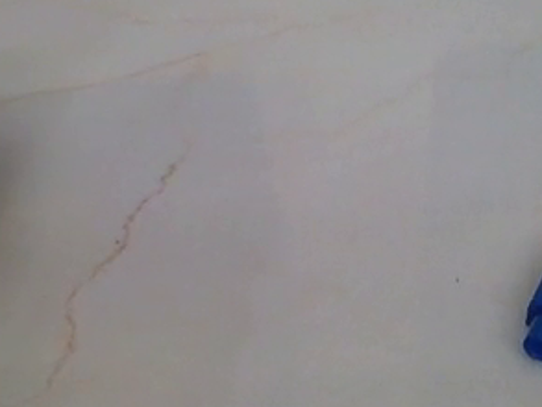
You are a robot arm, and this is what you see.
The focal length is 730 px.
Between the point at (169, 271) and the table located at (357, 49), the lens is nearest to the point at (169, 271).
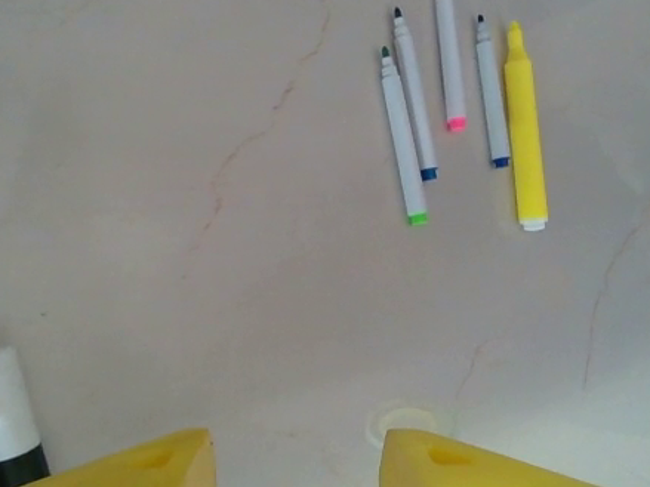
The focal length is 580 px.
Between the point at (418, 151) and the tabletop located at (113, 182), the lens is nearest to the tabletop located at (113, 182).
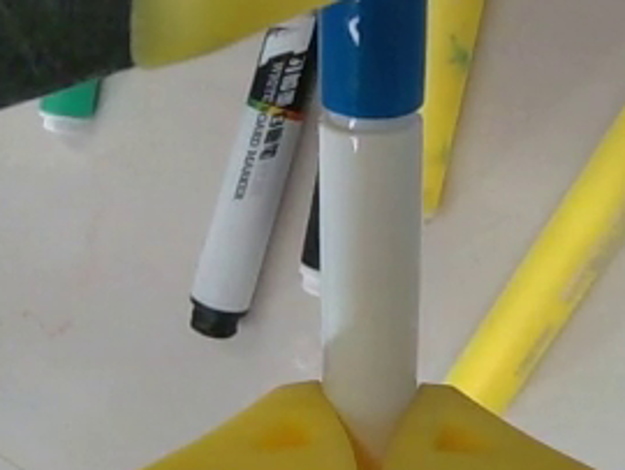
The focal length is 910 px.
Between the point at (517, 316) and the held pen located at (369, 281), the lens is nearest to the held pen located at (369, 281).
